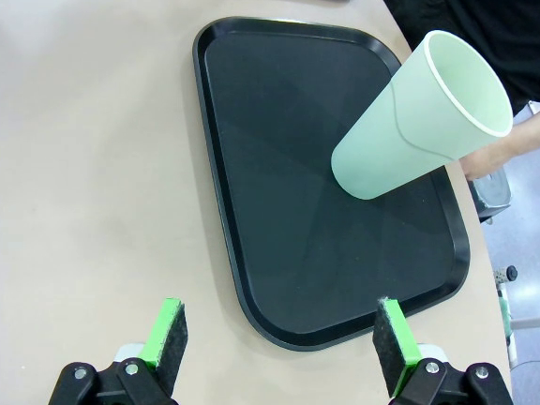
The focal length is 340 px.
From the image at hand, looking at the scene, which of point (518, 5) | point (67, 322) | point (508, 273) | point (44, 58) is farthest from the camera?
point (508, 273)

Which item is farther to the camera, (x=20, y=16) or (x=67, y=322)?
(x=20, y=16)

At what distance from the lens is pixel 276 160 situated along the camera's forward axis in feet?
1.018

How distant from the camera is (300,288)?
27.7 centimetres

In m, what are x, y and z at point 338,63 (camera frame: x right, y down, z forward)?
(0.082, -0.169, 0.380)

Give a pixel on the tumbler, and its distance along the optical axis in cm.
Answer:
[421,117], 20.1 cm

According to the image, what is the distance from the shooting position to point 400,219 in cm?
33.1

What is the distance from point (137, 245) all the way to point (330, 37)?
1.090ft

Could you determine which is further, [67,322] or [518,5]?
[518,5]

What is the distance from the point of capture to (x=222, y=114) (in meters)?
0.310

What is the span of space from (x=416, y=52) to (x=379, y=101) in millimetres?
56

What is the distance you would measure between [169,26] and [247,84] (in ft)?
0.387

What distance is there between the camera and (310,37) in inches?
14.99

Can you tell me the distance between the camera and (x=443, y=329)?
1.010ft

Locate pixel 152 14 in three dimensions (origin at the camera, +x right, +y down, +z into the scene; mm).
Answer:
(-136, -216, 331)

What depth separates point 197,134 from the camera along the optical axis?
0.299 metres

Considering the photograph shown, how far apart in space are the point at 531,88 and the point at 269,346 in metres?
0.498

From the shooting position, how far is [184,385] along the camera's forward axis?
22.8 cm
